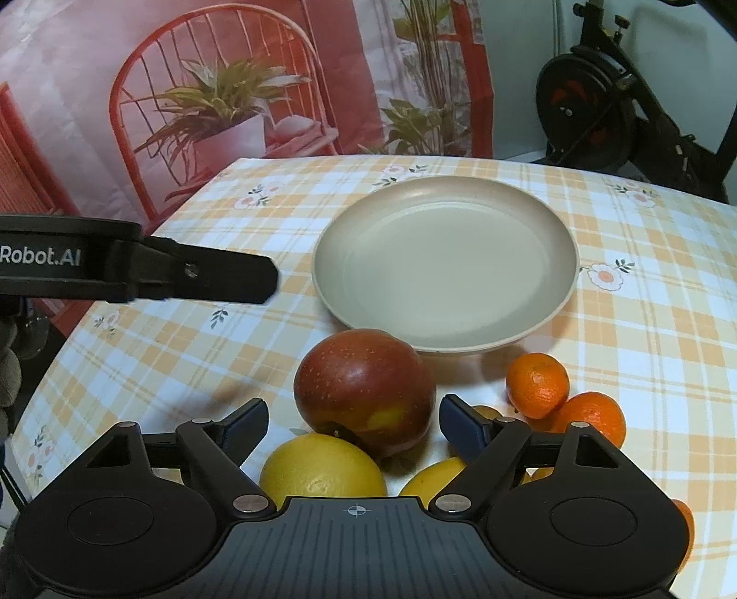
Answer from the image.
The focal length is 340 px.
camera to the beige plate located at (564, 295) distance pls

19.2 cm

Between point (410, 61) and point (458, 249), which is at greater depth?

point (410, 61)

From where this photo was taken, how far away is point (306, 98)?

57.9 cm

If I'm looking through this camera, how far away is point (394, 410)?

15.0 cm

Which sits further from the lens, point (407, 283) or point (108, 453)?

point (407, 283)

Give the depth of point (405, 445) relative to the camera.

15.4 cm

